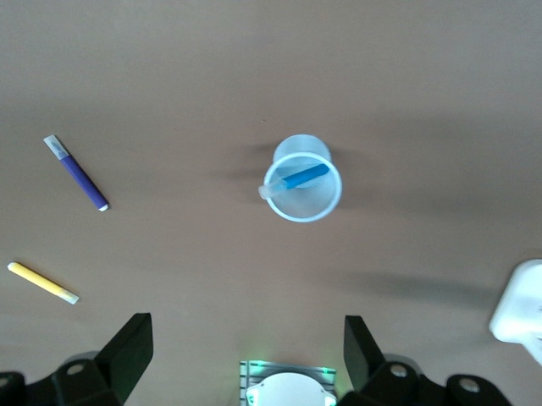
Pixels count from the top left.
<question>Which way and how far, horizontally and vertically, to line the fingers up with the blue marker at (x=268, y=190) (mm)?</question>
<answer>right: 7 mm, up: 49 mm</answer>
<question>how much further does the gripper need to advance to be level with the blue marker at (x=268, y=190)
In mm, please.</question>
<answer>233 mm</answer>
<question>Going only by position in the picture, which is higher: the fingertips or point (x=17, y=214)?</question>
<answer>point (x=17, y=214)</answer>
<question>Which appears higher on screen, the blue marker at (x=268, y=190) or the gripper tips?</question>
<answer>the blue marker at (x=268, y=190)</answer>
